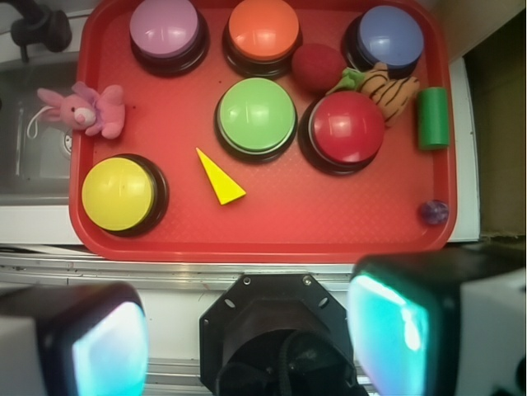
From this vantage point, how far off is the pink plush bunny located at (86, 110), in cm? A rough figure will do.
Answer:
25 centimeters
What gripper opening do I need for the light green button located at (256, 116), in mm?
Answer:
77 millimeters
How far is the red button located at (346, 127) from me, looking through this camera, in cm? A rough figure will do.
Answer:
26 centimeters
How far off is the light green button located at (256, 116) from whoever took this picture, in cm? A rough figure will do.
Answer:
26 centimeters
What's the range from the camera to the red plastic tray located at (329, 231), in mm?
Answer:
286 millimeters
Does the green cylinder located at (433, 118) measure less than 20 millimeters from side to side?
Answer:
no
